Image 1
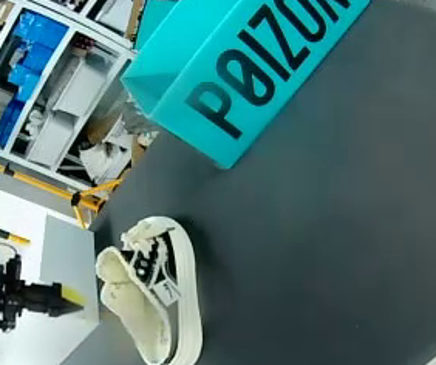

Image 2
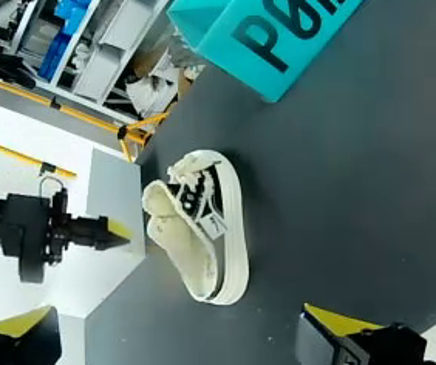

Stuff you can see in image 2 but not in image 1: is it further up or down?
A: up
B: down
B: down
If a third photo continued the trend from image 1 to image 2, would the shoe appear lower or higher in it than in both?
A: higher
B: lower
A: higher
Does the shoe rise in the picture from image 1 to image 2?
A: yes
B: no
A: yes
